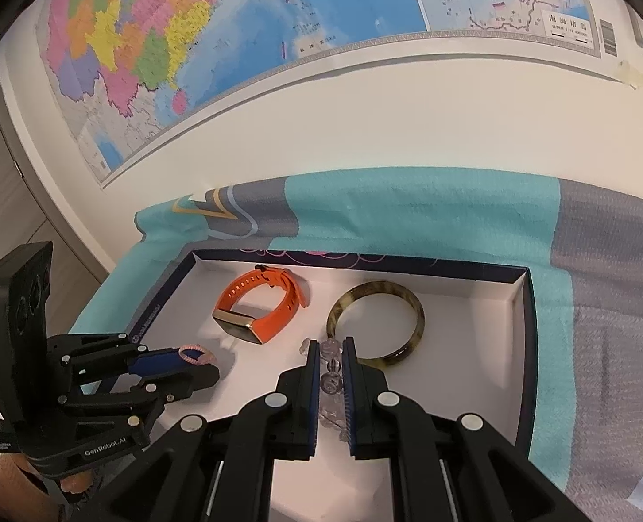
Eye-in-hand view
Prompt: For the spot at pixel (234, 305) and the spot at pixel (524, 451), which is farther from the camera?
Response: The spot at pixel (234, 305).

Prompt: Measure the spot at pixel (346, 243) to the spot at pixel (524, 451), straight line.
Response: 223 mm.

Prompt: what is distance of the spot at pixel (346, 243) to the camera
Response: 260 mm.

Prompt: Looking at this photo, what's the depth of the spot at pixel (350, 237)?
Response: 265 mm.

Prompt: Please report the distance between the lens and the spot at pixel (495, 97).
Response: 139 mm.

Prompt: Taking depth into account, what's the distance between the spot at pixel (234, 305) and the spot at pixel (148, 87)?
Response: 315 mm.

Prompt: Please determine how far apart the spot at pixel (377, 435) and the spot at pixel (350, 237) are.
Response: 215 mm.

